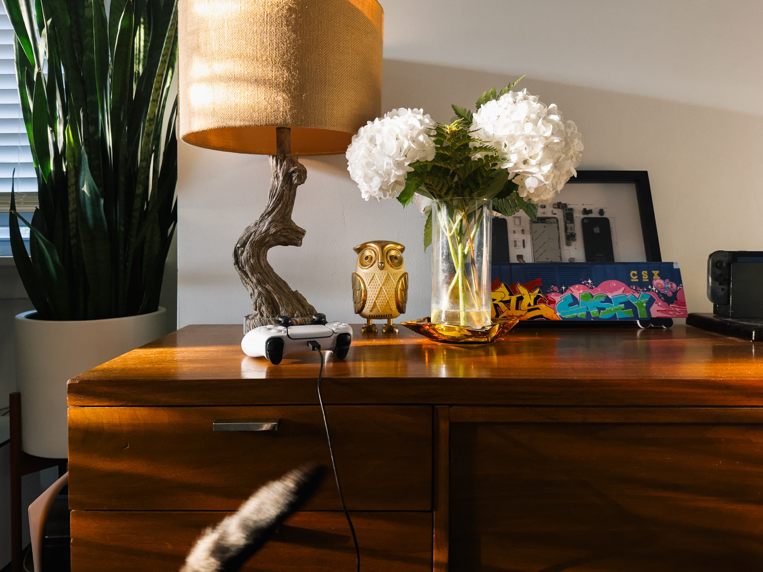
Operator: width of the brass owl figurine?
Robot: In reality, the brass owl figurine is 9.4 cm wide.
Operator: Distance of the brass owl figurine at pixel [380, 284] relative to the amber glass dish at pixel [459, 331]?
Robot: The vector from the amber glass dish at pixel [459, 331] to the brass owl figurine at pixel [380, 284] has a length of 17.4 cm.
Operator: Can you estimate how wide the clear glass vase actually is?
Robot: The span of the clear glass vase from edge to edge is 8.8 cm.
Operator: What is the true length of the brass owl figurine, not its size in pixels?
Robot: At full length, the brass owl figurine measures close to 15.6 cm.
Operator: Give me the longest visible dimension of the amber glass dish.
Robot: Taking its longest dimension, the amber glass dish measures about 17.2 cm.
Operator: Along whichever side is longest, how long is the clear glass vase?
Robot: The maximum extent of the clear glass vase is roughly 19.8 cm.
Operator: How far does the camera sit from the white game controller?
Robot: The depth of the white game controller is 85.4 cm.
